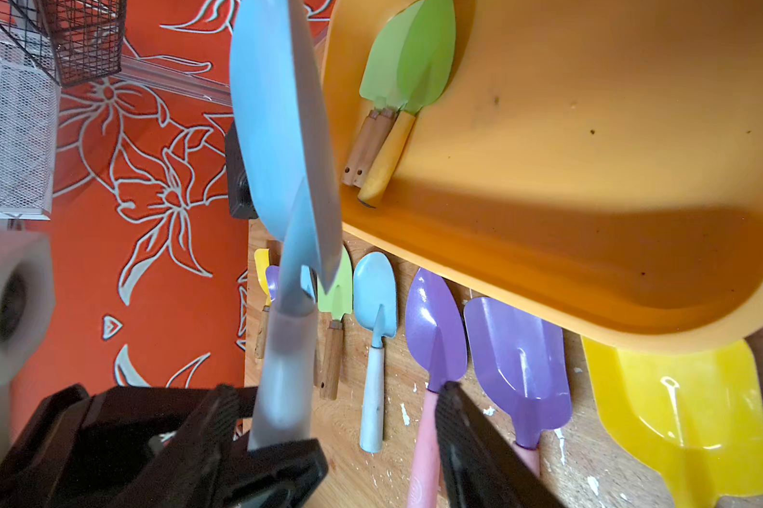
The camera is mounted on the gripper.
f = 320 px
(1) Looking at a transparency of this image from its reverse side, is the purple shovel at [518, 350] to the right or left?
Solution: Left.
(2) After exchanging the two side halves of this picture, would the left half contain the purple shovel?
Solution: Yes.
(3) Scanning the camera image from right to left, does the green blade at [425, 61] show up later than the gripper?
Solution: No.
